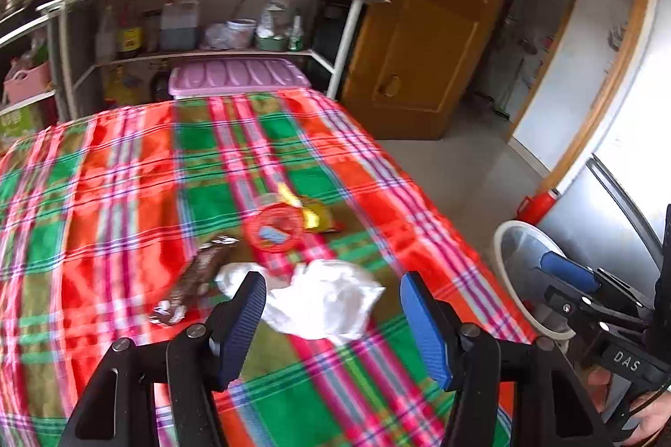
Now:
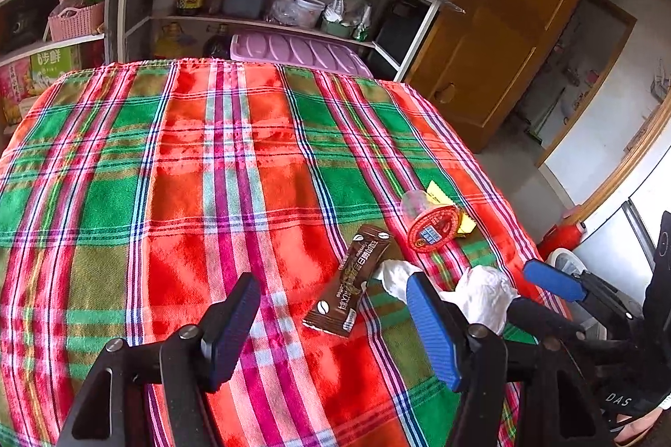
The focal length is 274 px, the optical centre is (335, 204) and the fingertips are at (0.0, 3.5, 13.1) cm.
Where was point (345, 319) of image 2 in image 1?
[173, 315]
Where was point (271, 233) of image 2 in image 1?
[139, 250]
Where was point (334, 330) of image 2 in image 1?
[164, 322]
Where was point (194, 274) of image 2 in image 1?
[86, 285]
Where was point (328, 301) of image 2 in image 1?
[169, 300]
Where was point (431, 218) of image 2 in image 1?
[262, 219]
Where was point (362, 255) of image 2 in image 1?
[202, 261]
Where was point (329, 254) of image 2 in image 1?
[181, 262]
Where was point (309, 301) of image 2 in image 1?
[159, 301]
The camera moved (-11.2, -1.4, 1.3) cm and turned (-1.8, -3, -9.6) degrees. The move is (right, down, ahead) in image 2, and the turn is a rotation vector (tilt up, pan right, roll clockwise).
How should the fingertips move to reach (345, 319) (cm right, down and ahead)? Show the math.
Match in image 1: (173, 315)
Lens distortion: too large to triangulate
Depth ≈ 14.0 cm
Right of the camera ≈ 0.5 cm
Down from the camera ≈ 6.3 cm
From the fingertips = (right, down, depth) - fingertips = (0.5, 6.3, 14.0) - (0.0, 3.5, 13.1) = (0.5, 2.8, 0.9) cm
Between the fingers? no
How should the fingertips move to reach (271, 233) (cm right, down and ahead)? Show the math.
Match in image 1: (139, 250)
Lens distortion: too large to triangulate
Depth ≈ 17.4 cm
Right of the camera = (x - centre x) × depth / focal length = (271 - 335) × 17.4 / 274 = -4.1 cm
Down from the camera = (y - centre y) × depth / focal length = (233 - 204) × 17.4 / 274 = 1.8 cm
From the fingertips = (right, down, depth) - fingertips = (-4.1, 1.8, 17.4) - (0.0, 3.5, 13.1) = (-4.1, -1.7, 4.3) cm
Between the fingers? no
